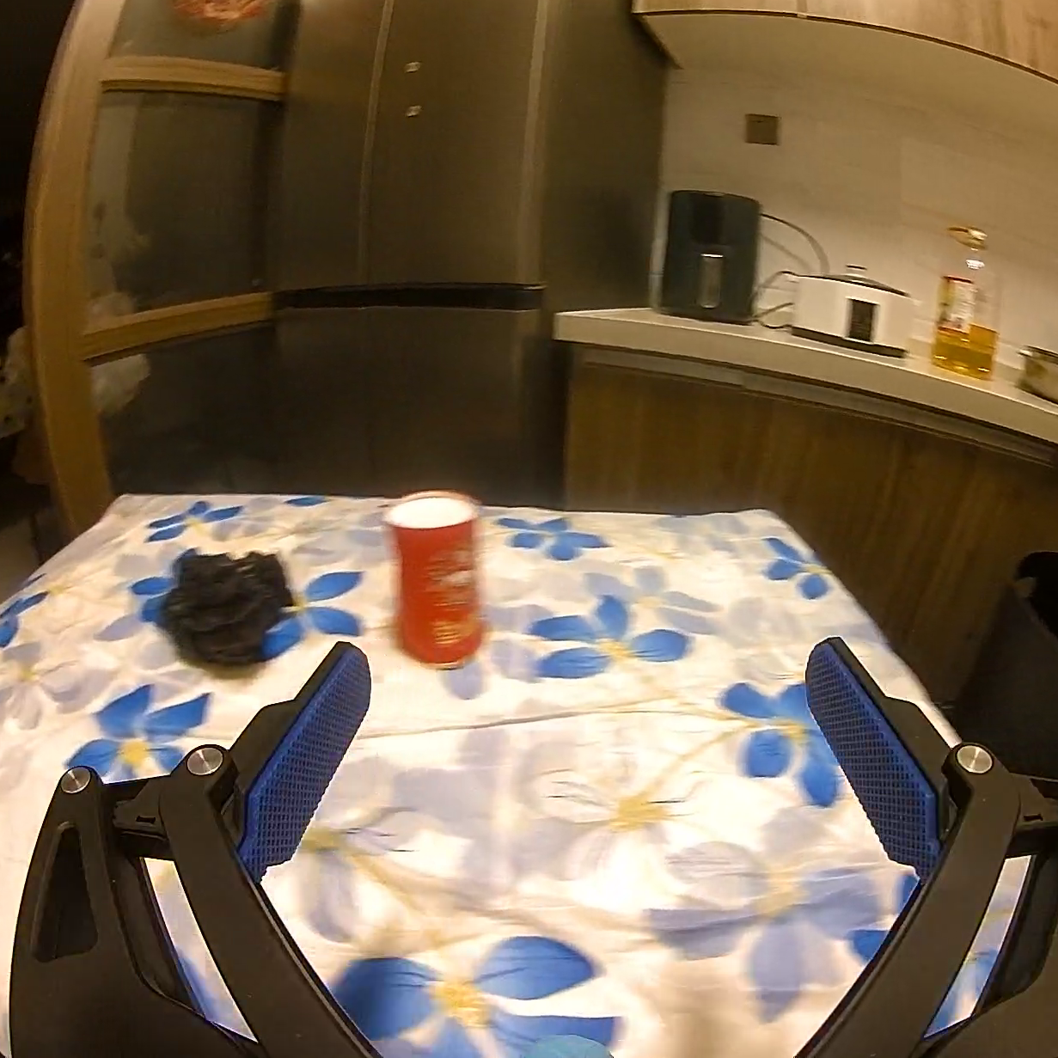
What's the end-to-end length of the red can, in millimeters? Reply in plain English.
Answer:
101 mm.
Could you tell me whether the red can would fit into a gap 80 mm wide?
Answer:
yes
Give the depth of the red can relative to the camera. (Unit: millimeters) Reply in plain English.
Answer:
The red can sits about 282 mm away.
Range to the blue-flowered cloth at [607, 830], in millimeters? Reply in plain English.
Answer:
I'd say 200 mm.
